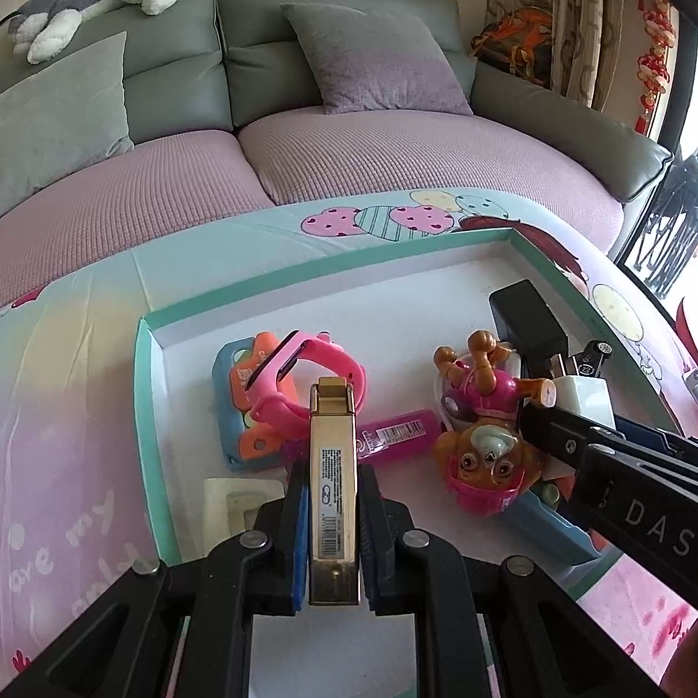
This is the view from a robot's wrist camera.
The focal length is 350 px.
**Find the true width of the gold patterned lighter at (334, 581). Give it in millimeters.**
14 mm.

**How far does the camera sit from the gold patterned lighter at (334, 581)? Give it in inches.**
4 in.

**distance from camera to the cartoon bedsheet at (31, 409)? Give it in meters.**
0.18 m.

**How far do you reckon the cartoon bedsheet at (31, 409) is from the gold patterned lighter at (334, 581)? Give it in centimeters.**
24 cm.

